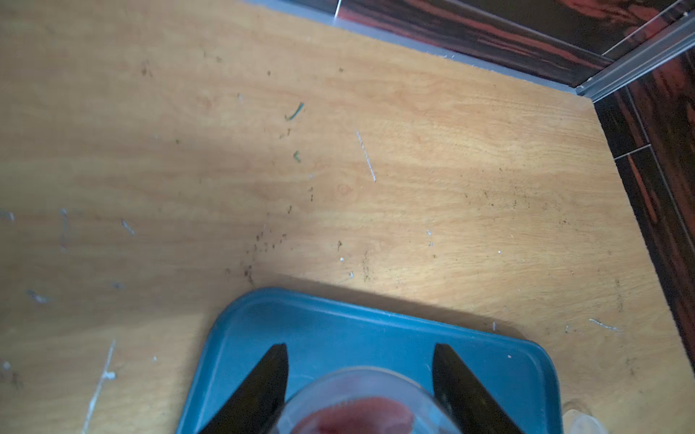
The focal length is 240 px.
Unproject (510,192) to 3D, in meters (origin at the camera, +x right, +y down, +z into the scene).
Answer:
(0.189, -0.031, 0.299)

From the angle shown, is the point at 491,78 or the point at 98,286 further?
the point at 491,78

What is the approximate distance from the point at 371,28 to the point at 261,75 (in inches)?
6.15

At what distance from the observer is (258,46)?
227 mm

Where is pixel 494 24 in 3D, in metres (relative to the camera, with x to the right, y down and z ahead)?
(0.182, -0.242, 0.321)

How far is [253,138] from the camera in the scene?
7.90 inches

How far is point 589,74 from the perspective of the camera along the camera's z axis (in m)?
0.444

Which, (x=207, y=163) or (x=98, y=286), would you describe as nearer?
(x=98, y=286)

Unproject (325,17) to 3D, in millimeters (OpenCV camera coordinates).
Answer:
(-34, -210, 269)

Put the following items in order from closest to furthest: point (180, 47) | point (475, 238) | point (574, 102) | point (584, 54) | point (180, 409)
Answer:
1. point (180, 409)
2. point (180, 47)
3. point (475, 238)
4. point (584, 54)
5. point (574, 102)

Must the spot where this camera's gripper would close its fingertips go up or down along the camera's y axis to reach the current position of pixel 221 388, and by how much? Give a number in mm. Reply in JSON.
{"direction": "down", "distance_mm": 47}

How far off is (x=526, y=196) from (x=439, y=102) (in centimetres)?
15.7

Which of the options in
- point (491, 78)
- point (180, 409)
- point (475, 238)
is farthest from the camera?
point (491, 78)

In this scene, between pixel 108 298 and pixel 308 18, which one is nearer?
pixel 108 298

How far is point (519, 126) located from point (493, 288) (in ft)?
0.757

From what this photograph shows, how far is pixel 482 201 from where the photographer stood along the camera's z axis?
277mm

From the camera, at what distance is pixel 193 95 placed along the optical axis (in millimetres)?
193

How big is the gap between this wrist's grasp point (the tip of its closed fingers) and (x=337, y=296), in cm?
9.7

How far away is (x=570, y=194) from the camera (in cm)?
34.7

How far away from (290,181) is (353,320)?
0.116m

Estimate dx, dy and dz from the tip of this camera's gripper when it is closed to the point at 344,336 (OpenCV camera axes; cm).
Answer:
(-0.9, 3.2, 8.7)

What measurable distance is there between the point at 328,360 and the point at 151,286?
4.87 inches

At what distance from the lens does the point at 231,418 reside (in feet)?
0.200

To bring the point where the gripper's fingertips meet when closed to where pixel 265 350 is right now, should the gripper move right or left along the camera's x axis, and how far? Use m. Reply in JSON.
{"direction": "left", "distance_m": 0.061}

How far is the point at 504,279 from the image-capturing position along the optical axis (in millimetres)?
259

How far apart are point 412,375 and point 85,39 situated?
0.339 meters

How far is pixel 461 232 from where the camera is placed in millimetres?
254
